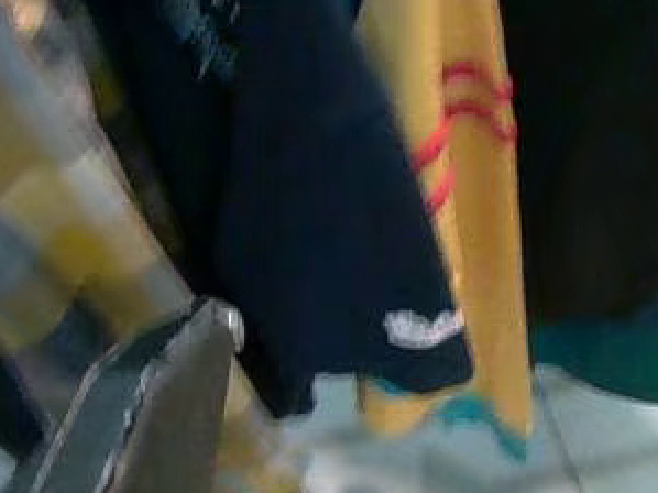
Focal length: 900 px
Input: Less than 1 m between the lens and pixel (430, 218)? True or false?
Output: True.
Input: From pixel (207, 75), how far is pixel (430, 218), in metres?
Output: 0.125 m.
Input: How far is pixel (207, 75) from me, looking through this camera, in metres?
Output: 0.434 m.
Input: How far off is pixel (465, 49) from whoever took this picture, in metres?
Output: 0.386 m.
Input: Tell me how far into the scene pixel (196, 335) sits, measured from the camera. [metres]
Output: 0.102 m.
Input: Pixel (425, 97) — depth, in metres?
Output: 0.394 m.
